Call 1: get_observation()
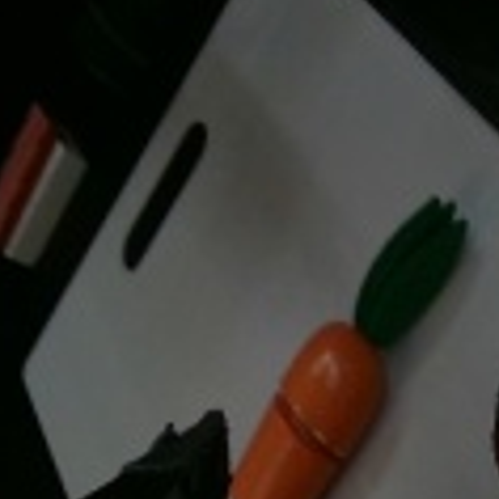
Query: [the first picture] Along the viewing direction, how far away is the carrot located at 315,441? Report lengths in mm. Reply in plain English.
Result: About 273 millimeters.
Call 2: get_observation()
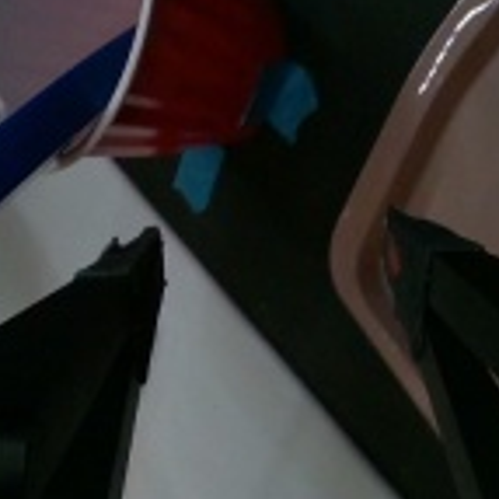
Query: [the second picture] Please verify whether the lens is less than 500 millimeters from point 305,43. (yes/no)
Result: yes
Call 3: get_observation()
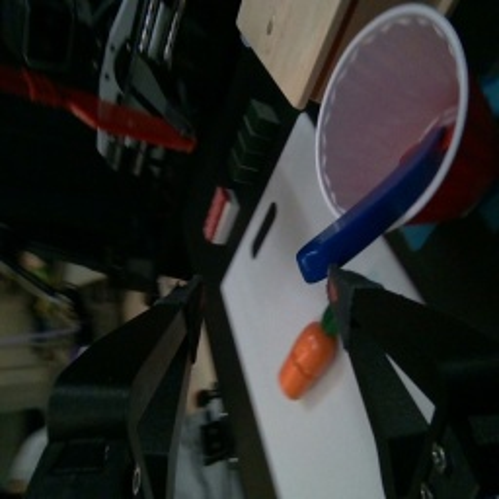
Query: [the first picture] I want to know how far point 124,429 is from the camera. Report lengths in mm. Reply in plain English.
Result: Depth: 396 millimeters.
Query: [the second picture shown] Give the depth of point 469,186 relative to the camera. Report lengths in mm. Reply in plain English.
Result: It's 209 millimeters away.
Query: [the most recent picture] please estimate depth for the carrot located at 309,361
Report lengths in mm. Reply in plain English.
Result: The carrot located at 309,361 sits about 319 millimeters away.
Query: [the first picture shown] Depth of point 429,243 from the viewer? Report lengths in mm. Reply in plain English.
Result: It's roughly 269 millimeters from the lens.
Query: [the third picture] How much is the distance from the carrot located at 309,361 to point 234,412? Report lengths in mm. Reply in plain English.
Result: Roughly 237 millimeters.
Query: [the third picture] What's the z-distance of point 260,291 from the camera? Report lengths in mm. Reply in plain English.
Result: Point 260,291 sits about 462 millimeters away.
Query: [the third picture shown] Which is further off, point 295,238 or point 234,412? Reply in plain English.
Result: Point 234,412, I'd say.
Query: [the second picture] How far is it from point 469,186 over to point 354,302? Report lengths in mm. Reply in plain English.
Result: They're about 56 millimeters apart.
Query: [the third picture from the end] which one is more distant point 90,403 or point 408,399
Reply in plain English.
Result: Point 90,403, I'd say.
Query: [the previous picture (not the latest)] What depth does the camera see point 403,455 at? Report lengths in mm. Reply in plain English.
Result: 228 millimeters from the camera.
